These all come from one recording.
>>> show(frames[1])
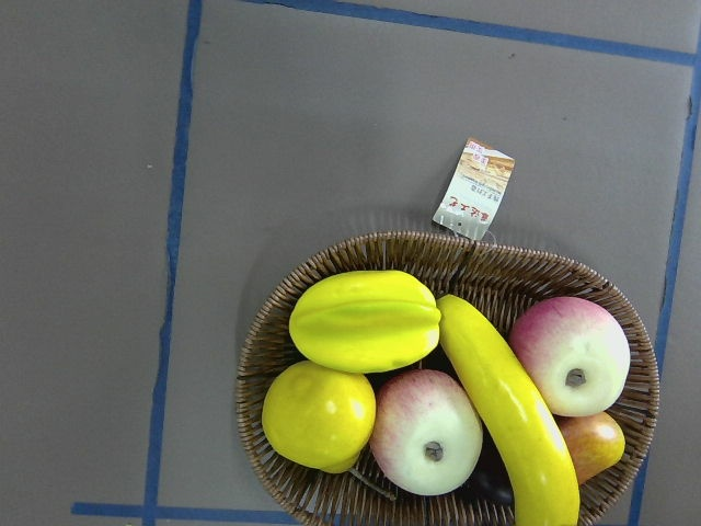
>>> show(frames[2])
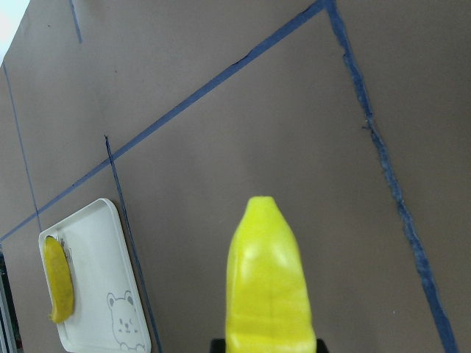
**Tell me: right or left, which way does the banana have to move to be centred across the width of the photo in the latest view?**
right

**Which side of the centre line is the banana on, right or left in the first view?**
right

